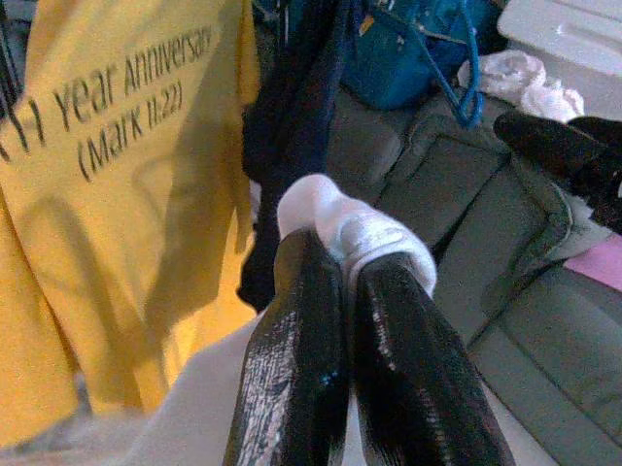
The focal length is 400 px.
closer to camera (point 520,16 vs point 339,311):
Point 339,311.
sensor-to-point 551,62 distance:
87.6 cm.
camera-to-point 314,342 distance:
6.2 cm.
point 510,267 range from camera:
90.2 cm.
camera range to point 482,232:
93.6 cm.
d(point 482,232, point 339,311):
95.2 cm.
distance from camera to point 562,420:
87.1 cm.
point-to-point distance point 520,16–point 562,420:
90.7 cm.
